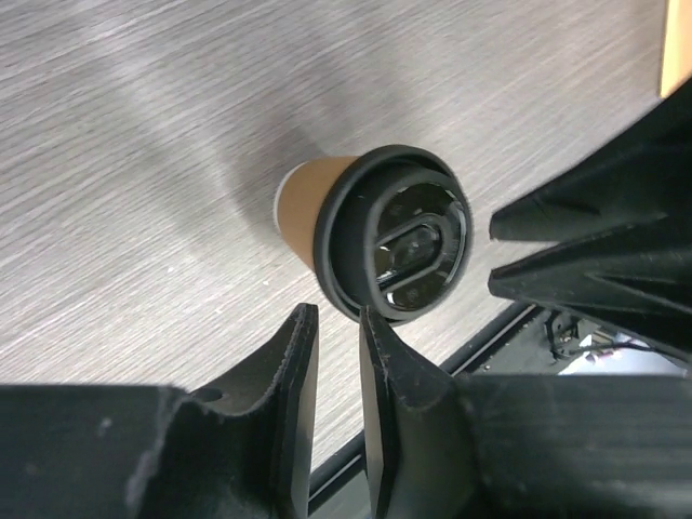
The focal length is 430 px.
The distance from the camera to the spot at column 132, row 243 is 0.231 m.
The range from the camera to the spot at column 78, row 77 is 0.198 m.
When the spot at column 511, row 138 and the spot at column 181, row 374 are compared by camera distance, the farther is the spot at column 511, row 138.
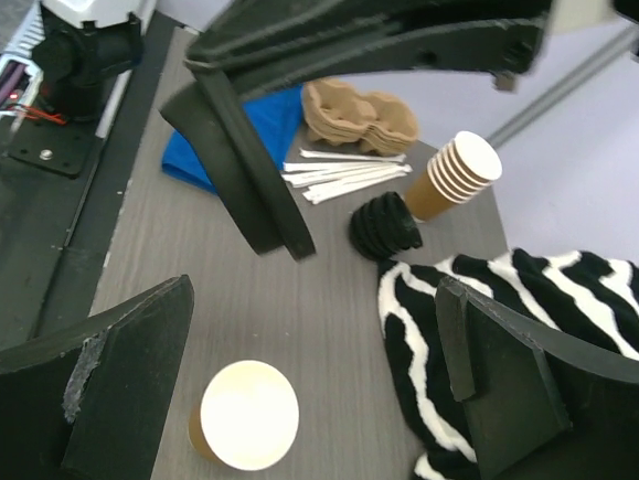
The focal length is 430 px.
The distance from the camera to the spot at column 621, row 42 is 0.740 m.
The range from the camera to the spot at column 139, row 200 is 0.507 m.
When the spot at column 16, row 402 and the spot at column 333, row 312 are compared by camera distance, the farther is the spot at column 333, row 312.
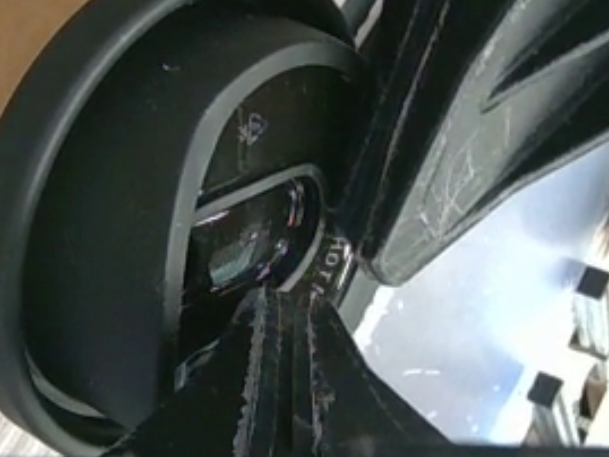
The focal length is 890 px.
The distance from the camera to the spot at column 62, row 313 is 0.122 m.
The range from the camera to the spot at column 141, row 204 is 0.116 m.
